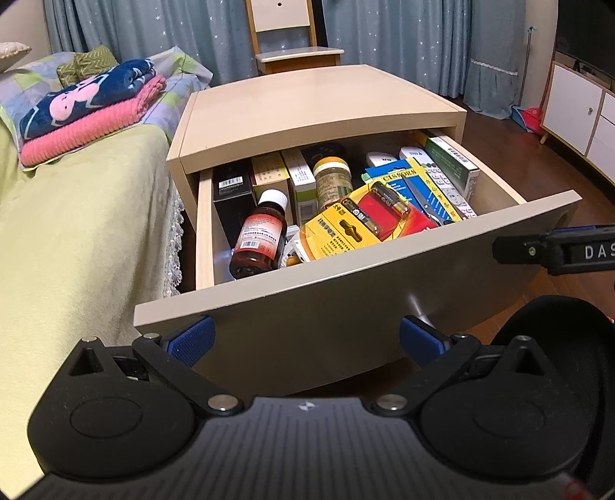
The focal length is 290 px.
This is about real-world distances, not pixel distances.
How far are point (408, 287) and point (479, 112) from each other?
6.718 feet

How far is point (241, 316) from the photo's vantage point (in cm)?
14.2

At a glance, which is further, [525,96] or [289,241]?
[525,96]

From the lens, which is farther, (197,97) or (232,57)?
(232,57)

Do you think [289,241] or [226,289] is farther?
[289,241]

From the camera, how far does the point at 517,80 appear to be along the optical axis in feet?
4.27

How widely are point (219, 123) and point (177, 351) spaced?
0.32 meters

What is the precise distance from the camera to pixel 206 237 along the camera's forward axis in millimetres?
238

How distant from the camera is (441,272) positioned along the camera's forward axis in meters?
0.17

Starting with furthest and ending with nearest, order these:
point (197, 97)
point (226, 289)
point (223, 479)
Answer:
point (197, 97), point (226, 289), point (223, 479)

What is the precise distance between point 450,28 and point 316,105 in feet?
6.16

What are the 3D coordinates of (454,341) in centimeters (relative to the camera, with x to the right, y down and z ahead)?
(5.2, 3.2, 8.9)

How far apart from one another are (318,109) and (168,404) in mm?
350

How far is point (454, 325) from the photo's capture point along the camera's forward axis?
0.23 meters

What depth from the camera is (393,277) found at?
15.8 centimetres

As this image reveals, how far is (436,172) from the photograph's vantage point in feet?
1.09

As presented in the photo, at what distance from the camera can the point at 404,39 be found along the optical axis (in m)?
1.44

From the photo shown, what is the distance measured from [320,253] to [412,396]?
0.638ft

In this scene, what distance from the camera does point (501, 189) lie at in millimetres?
262

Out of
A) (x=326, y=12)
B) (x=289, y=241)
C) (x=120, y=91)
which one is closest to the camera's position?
(x=289, y=241)

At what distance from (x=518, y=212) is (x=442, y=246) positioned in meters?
0.08

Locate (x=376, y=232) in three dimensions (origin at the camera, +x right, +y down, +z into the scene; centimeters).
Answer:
(6.1, -1.8, 25.5)

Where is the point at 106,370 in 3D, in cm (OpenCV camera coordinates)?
(-6.0, 3.5, 6.4)
